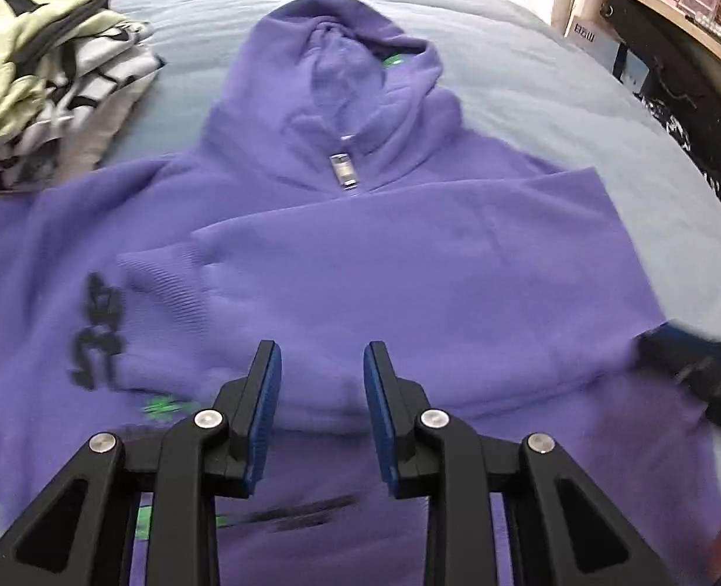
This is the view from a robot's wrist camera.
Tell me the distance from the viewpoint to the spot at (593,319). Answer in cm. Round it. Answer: 22
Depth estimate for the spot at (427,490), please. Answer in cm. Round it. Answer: 7
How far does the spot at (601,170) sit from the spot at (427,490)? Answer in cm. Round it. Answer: 41
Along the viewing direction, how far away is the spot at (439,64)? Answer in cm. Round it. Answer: 32
